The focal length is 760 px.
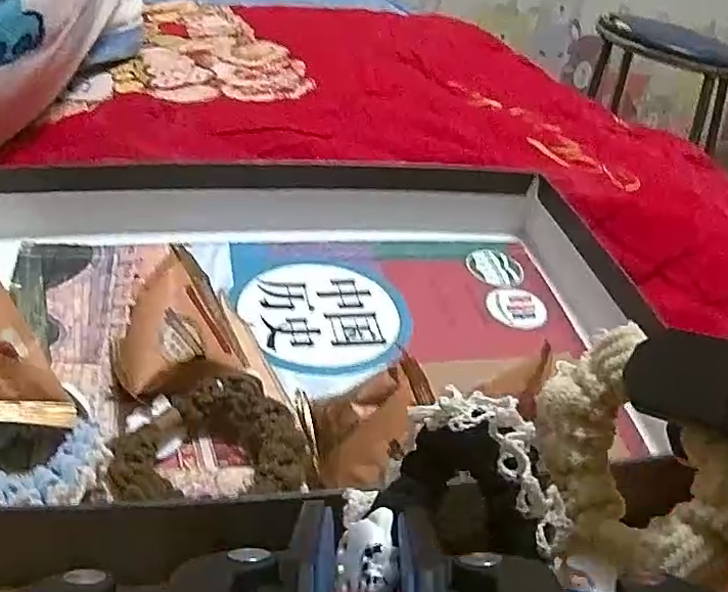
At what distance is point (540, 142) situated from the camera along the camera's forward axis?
546 mm

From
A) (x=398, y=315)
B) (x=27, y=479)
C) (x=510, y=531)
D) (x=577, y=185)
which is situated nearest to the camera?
(x=510, y=531)

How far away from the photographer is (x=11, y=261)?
1.137 ft

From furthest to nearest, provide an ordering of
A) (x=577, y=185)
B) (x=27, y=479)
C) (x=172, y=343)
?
(x=577, y=185), (x=172, y=343), (x=27, y=479)

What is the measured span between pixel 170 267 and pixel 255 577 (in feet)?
0.653

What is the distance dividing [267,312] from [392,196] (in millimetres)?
109

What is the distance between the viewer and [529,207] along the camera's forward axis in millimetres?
430

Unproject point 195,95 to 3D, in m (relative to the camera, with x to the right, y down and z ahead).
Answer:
(-0.128, -0.154, 0.560)

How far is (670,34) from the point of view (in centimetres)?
131.6

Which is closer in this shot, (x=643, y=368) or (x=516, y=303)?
(x=643, y=368)

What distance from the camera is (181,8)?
0.751 meters

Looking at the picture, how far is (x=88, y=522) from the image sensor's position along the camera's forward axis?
202 millimetres

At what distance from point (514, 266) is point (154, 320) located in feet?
0.667

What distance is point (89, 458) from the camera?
0.236 metres

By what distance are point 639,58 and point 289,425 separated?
1.759 meters

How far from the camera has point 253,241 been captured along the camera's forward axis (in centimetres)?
39.3

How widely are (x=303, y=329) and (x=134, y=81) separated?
1.155 ft

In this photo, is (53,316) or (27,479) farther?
(53,316)

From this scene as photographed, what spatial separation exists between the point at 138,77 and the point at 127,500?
1.491 ft

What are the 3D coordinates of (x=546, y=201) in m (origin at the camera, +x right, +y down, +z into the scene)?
(0.102, -0.053, 0.418)

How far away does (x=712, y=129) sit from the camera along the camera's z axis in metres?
1.456

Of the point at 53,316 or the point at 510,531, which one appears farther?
the point at 53,316

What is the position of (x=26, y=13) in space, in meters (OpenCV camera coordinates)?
(-0.204, -0.173, 0.408)
